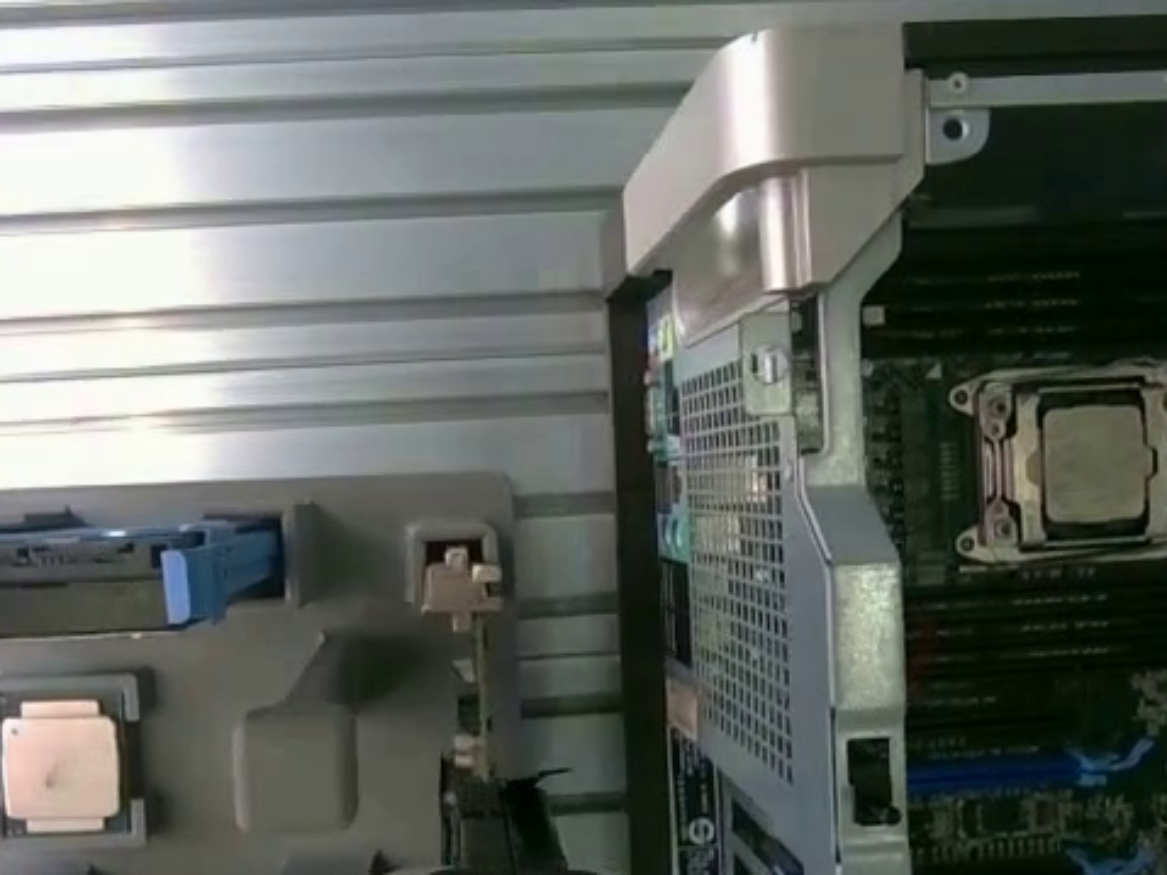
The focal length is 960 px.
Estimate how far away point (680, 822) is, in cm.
36.6
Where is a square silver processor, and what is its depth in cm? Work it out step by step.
Position in the image: (1085, 444)
Edge pixels: (1077, 368), (1083, 556)
Span in pixels = √((1083 − 1077)² + (556 − 368)²) = 188 px
Actual span ≈ 7.2 cm
Distance = focal length × actual span / span in pixels = 960 × 7.2 / 188 = 36.8 cm
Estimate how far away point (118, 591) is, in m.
0.219
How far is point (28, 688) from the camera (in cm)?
35.6
